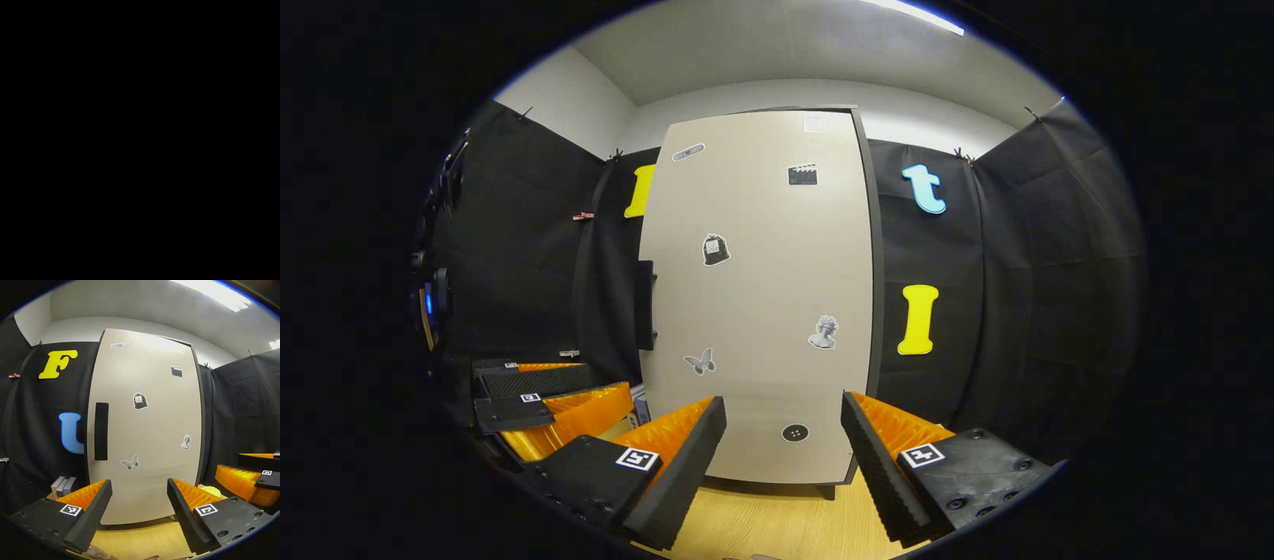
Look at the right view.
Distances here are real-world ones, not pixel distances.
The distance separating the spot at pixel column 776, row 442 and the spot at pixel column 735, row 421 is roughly 8 centimeters.
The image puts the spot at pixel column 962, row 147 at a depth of 91 centimeters.
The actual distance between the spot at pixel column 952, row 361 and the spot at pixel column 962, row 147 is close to 127 centimeters.
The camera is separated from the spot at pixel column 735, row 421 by 36 centimeters.
